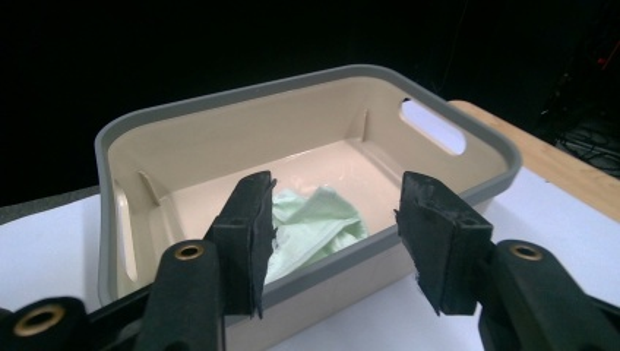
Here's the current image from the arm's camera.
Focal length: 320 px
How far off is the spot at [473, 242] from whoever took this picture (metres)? Depth: 0.070 m.
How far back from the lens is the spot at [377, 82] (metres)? Close to 0.334 m.
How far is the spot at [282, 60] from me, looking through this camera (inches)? About 37.4 in from the camera.
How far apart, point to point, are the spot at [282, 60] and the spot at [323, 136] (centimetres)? My estimate is 66.6 cm.
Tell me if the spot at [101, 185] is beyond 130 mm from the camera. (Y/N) Y
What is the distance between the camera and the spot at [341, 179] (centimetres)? About 33.3 cm.
